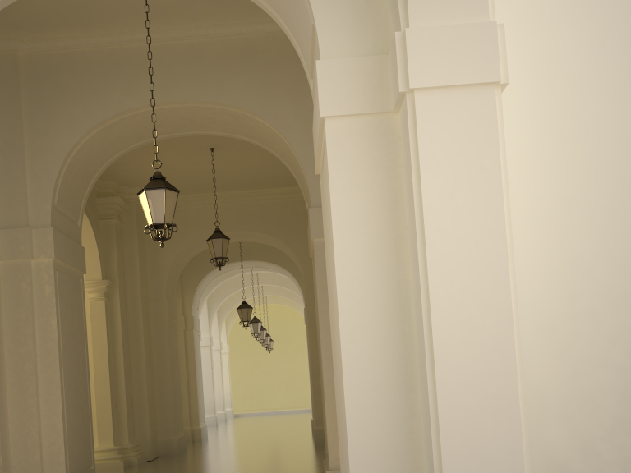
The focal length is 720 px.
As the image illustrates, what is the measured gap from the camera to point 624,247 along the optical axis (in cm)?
687

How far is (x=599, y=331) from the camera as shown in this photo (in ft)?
22.0

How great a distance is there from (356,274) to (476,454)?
1543 mm

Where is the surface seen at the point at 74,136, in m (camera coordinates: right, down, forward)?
(-3.34, -1.36, 10.21)

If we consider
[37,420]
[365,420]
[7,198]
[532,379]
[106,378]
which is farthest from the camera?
[106,378]

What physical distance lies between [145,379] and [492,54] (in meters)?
13.6

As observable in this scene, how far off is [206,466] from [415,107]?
37.4 feet

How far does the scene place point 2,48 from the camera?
10.3 meters

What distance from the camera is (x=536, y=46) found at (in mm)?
7234

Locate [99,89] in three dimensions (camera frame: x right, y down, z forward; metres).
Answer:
(-3.00, -2.00, 10.35)

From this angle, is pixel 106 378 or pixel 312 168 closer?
pixel 312 168

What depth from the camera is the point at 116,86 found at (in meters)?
10.4

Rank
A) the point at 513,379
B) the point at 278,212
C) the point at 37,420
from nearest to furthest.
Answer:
the point at 513,379, the point at 37,420, the point at 278,212

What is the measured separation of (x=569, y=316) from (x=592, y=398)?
783mm

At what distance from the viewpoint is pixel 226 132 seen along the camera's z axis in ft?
37.8

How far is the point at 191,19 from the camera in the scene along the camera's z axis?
10.2 metres

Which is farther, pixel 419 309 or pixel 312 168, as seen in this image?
pixel 312 168

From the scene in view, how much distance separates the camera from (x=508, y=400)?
480cm

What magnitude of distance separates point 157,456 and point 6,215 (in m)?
9.32

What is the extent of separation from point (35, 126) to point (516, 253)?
6878mm

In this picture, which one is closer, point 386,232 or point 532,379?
point 386,232

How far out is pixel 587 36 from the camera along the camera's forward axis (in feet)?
23.8

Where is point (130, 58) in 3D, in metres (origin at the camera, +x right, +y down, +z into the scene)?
(-2.58, -2.43, 10.45)
